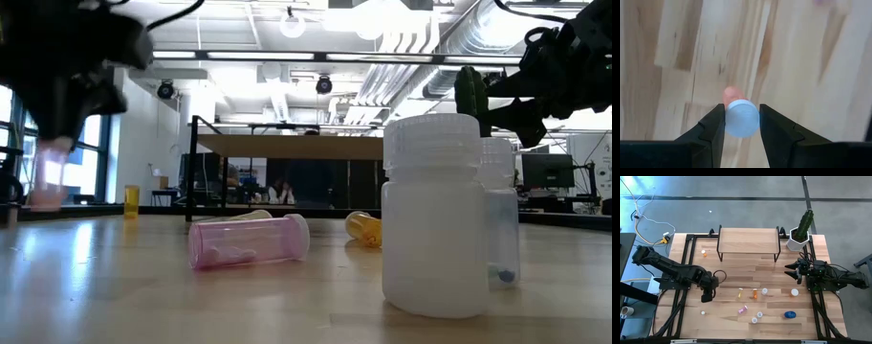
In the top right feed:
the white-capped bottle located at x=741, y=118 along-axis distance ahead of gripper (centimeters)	1.2
